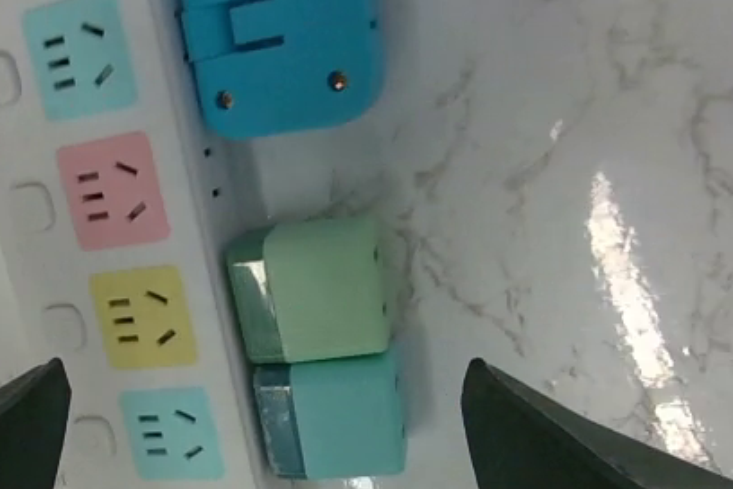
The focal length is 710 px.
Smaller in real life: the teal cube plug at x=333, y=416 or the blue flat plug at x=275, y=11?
The teal cube plug
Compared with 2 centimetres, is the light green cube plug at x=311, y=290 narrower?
Nope
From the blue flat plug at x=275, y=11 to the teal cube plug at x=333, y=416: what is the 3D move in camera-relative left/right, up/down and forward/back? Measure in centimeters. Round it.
Right 2 centimetres / down 12 centimetres / forward 3 centimetres
